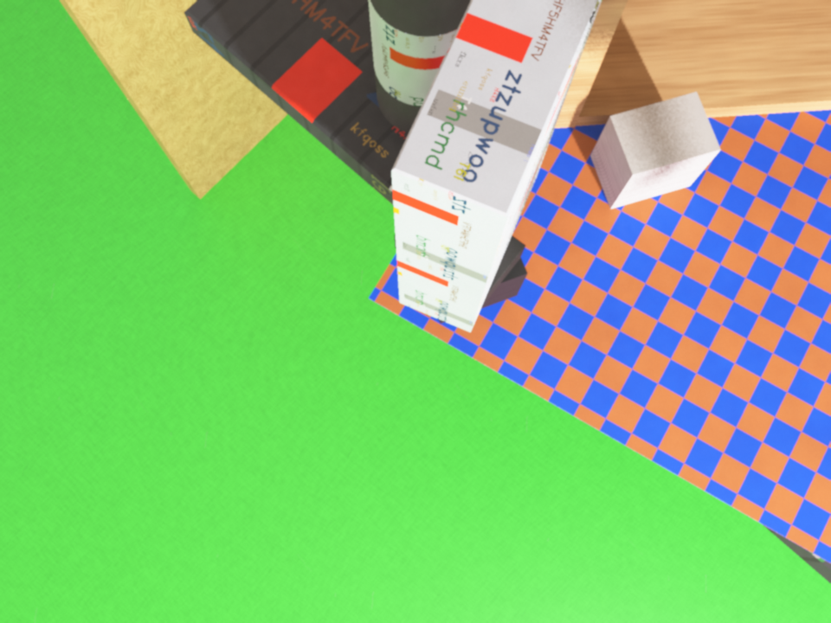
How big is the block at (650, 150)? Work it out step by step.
Actual size ≈ 7.3 cm
Endpoints: (594, 167), (713, 132)
Size in the image = √((713 - 594)² + (167 - 132)²) = 124 px
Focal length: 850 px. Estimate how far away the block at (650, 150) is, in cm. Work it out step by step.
Depth = focal length · actual size / size in the image = 850 · 7.3 / 124 = 50.0 cm
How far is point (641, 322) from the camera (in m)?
0.507
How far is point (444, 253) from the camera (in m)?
0.324
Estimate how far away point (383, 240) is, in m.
1.283
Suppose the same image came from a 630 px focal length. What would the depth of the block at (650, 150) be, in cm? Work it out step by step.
Depth = focal length · actual size / size in the image = 630 · 7.3 / 124 = 37.1 cm
